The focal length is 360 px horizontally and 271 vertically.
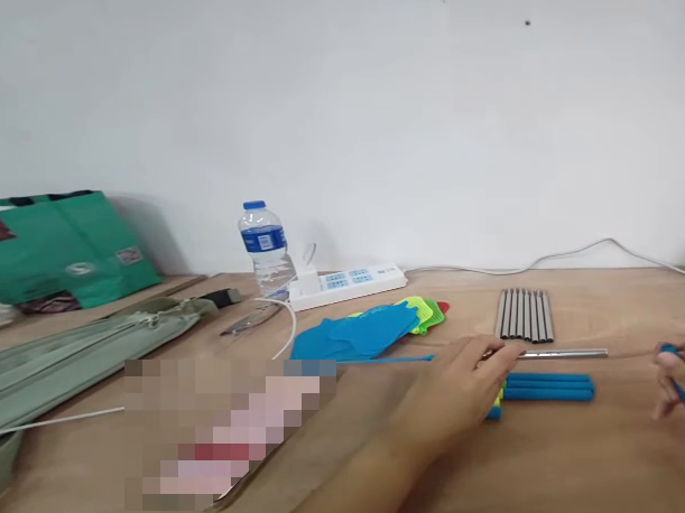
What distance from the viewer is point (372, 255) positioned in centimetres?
81.3

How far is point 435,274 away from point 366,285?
13.8 cm

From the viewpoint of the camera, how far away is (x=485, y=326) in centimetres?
51.5

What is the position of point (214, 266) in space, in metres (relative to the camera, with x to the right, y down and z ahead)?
(-0.266, 0.020, 1.025)

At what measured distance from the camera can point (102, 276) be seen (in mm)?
947

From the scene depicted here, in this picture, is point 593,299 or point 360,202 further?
point 360,202

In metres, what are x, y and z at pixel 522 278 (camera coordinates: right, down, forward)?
(0.326, 0.067, 0.636)

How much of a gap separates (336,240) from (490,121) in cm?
45.6

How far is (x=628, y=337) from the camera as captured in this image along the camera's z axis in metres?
0.399

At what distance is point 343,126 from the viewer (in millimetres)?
671

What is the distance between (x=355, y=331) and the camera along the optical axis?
0.573 metres

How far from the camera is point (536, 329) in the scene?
0.469m

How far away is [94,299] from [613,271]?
1.001 meters

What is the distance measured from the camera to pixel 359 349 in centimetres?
52.2

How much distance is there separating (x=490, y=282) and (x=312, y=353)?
0.320 m

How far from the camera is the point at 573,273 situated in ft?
2.003

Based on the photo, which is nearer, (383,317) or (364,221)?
(383,317)

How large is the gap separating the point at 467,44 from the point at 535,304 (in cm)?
59.0

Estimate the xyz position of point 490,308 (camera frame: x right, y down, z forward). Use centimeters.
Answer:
(22.4, 11.7, 55.4)

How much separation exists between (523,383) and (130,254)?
0.857 meters
